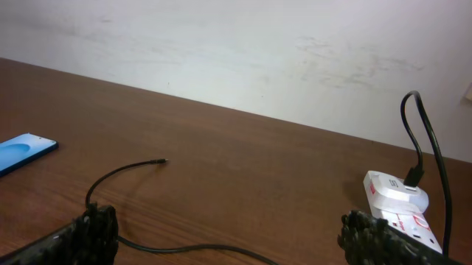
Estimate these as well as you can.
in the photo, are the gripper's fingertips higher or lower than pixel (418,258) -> higher
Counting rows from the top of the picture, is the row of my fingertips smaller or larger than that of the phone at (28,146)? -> larger
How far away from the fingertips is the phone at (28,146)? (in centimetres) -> 44.3
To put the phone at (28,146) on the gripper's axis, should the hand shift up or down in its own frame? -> down
